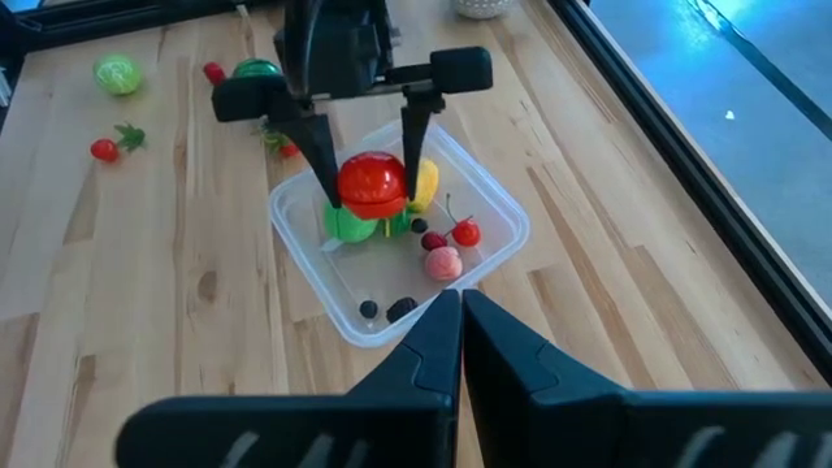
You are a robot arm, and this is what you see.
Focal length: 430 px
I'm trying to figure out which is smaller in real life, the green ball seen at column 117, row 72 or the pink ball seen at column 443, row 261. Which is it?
The pink ball.
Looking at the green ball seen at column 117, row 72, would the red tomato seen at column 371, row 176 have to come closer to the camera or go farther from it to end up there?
Farther.
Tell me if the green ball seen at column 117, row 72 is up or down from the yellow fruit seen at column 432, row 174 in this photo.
Up.
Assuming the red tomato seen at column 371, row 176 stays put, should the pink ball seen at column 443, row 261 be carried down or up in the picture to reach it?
Up.
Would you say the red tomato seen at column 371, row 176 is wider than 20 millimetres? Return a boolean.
True
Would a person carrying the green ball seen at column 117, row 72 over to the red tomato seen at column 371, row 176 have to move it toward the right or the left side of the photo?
Right.
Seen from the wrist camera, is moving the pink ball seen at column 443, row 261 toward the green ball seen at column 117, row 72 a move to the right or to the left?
Left.
